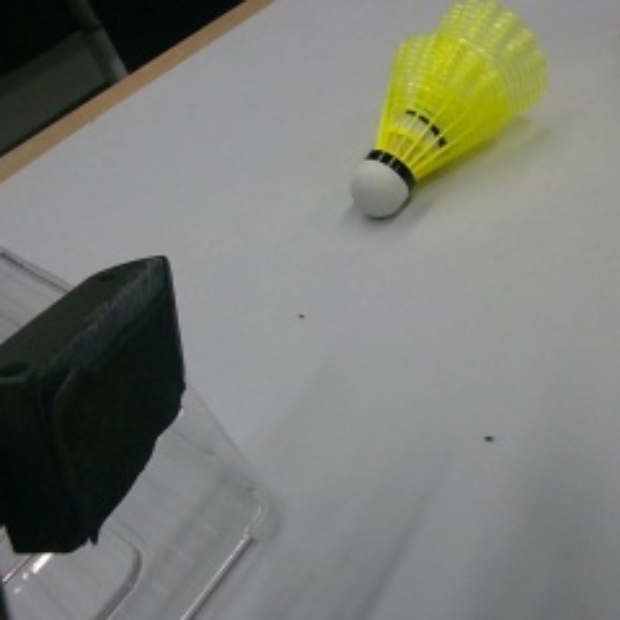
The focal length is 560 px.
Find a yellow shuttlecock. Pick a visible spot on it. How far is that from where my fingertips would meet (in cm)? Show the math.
Where the fingertips would meet: pixel (402, 285), depth ≈ 10.8 cm
Yellow shuttlecock: pixel (471, 73), depth ≈ 26.1 cm
Ahead = object depth - fingertip depth = 26.1 - 10.8 = 15.3 cm
Right of the fingertips ≈ 3.9 cm
Down from the fingertips ≈ -10.6 cm
Total distance = sqrt(ahead^2 + right^2 + down^2) = sqrt(15.3^2 + 3.9^2 + (-10.6)^2) = 19.0 cm
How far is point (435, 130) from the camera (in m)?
0.259
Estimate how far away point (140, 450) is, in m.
0.085
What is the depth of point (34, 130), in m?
1.594
